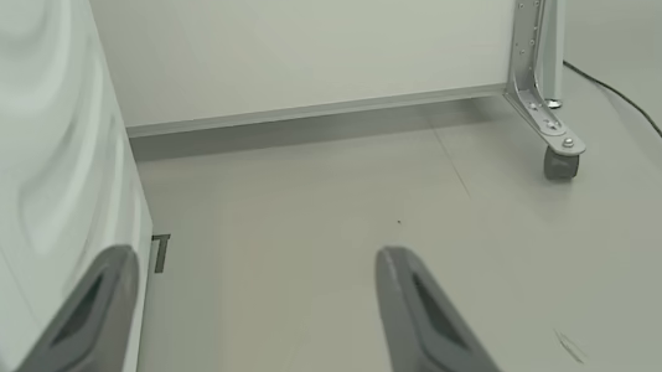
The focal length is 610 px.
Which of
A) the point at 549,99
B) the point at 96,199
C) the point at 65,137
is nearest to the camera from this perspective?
the point at 65,137

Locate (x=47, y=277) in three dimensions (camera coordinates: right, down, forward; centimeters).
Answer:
(-20.6, 6.4, 41.3)

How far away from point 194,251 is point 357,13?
39.9 centimetres

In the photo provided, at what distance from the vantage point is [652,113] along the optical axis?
3.501 feet

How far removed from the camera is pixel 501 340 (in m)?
0.676

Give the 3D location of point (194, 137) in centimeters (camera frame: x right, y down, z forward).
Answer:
(-25.2, -9.1, 109.4)

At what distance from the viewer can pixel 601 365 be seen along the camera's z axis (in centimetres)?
64.7

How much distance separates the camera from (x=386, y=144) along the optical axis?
3.399ft

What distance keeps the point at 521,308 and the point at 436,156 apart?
0.336m

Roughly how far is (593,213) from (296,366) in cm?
45.2

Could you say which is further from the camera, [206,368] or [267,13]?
[267,13]

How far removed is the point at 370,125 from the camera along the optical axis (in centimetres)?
109.0

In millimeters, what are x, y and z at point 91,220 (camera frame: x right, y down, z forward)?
(-223, 29, 538)

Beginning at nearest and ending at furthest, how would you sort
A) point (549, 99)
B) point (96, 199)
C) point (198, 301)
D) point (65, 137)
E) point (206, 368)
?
point (65, 137) → point (96, 199) → point (206, 368) → point (198, 301) → point (549, 99)

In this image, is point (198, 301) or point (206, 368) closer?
point (206, 368)

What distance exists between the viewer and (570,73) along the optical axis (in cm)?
120.7

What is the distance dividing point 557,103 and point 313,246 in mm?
499

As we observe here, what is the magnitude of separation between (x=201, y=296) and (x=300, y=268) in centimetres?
13.3

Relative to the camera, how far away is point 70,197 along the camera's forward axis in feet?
1.603

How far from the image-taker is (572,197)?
34.86 inches

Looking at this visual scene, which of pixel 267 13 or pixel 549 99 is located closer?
pixel 267 13

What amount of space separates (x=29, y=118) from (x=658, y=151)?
0.876 metres

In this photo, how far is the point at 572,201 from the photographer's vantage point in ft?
2.888
